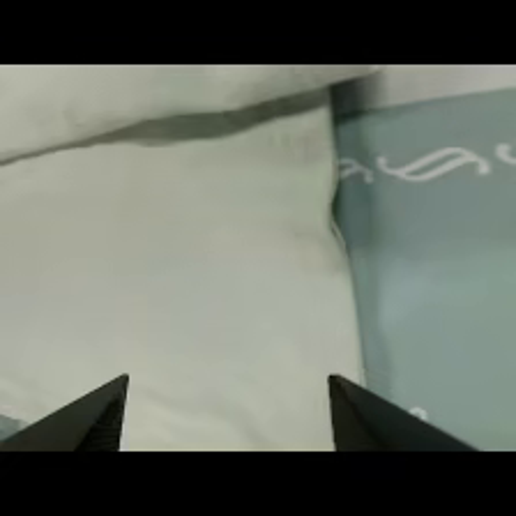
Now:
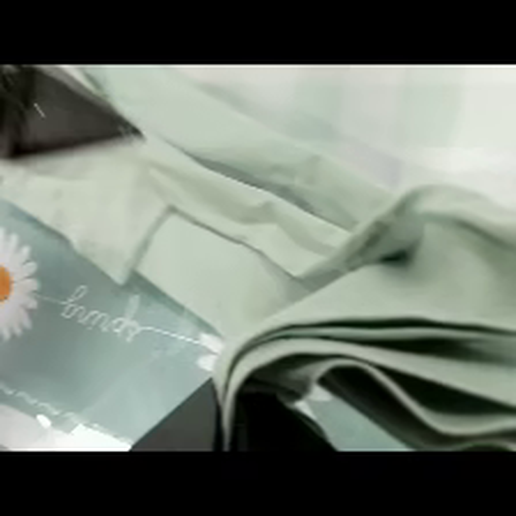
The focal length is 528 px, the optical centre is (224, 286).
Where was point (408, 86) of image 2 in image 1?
out of view
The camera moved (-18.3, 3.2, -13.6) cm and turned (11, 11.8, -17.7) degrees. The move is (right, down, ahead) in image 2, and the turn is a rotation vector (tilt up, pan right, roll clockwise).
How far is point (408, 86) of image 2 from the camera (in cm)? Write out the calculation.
In image 1: out of view, so can't triangulate
Estimated depth ~ 35.6 cm
